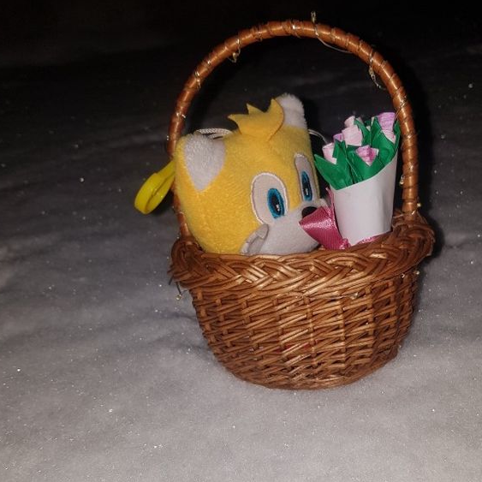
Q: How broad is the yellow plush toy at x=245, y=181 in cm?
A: 8.8
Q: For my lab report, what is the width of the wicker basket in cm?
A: 14.7
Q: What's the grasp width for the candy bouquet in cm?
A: 4.9
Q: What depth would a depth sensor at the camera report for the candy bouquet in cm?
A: 60.7
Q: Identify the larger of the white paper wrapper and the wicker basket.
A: wicker basket
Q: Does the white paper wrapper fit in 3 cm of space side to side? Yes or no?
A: no
